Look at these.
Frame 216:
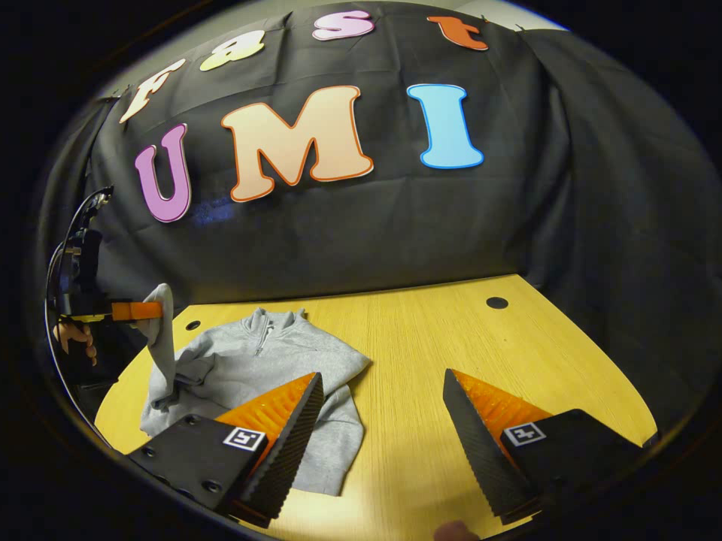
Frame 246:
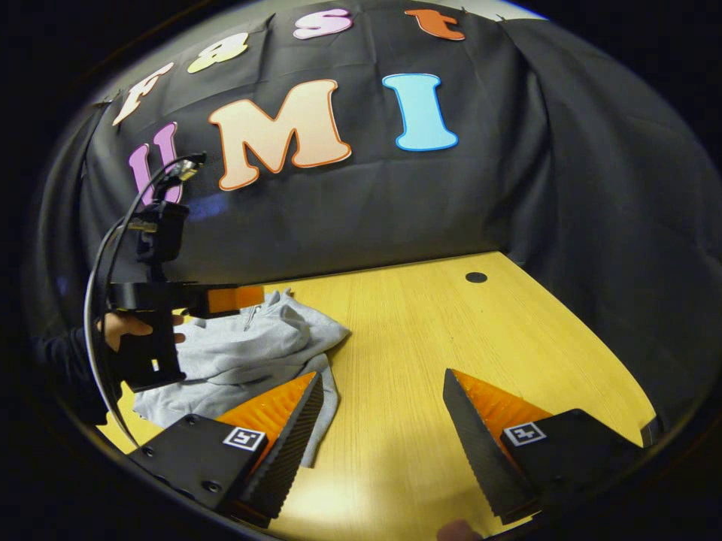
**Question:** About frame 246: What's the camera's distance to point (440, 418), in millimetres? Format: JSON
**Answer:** {"value_mm": 242}

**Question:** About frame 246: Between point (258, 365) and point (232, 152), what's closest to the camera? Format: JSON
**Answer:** {"value": "point (258, 365)"}

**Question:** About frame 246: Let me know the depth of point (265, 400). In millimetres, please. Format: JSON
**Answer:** {"value_mm": 107}

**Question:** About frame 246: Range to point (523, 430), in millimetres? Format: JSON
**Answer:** {"value_mm": 56}

